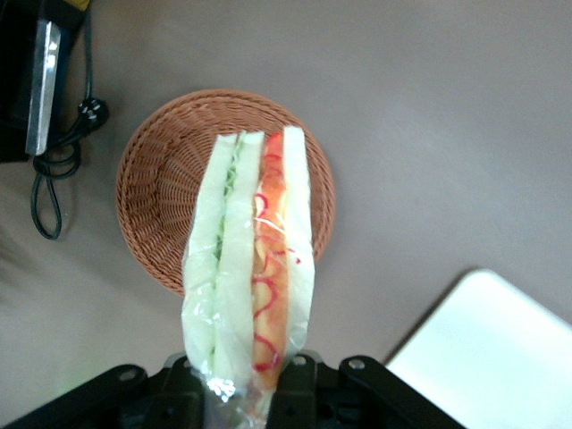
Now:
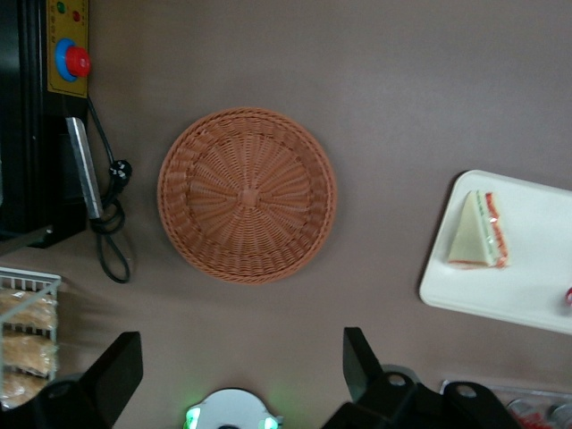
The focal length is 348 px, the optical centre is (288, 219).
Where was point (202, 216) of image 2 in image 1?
[167, 201]
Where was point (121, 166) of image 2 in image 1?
[95, 107]
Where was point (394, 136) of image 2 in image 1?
[419, 199]
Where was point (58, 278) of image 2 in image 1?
out of view
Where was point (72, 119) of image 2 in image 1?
[47, 24]
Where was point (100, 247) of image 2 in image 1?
[37, 188]
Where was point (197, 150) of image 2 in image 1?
[190, 125]
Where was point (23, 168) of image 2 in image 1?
out of view
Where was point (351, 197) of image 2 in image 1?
[344, 246]
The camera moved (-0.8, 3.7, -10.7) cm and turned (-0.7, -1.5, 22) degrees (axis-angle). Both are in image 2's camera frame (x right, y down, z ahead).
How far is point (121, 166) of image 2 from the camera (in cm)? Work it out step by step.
In image 1: (95, 107)
Lens distortion: small
Corrected for the turn = (95, 107) rotated by (0.7, 1.5, -22) degrees = (78, 182)
Parallax in x = 78 - 121 = -43 px
Pixels from centre = 78 - 288 = -210 px
Depth = (focal length * move right - pixels from centre * move ahead) / parallax = (348 * (-0.8) - (-210) * (-10.7)) / (-43) = (-278.4 - 2247) / (-43) = -2525.4 / (-43) = 58.7 cm
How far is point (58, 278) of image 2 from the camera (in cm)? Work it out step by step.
In image 1: out of view, so can't triangulate
Depth ~ 64.7 cm
